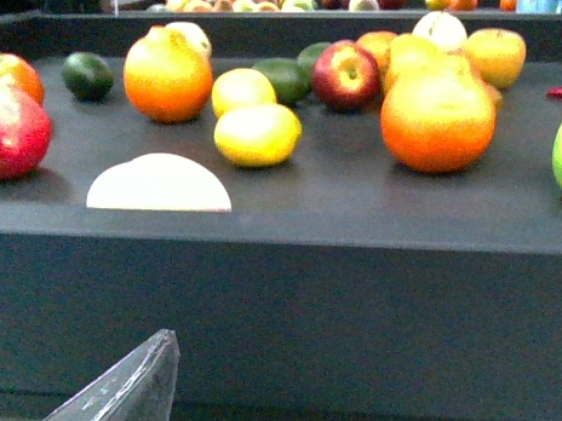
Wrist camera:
(1) Which way, and how far, should the hand shift sideways to be centered on the lemon seen at [256, 136]?
Options: left 7.3 centimetres | right 7.3 centimetres
Solution: left 7.3 centimetres
(2) Measured only along the gripper's pointing direction, how far away from the fingertips is the lemon seen at [256, 136]?
Options: 32.8 centimetres | 20.2 centimetres | 53.3 centimetres | 12.4 centimetres
Solution: 32.8 centimetres
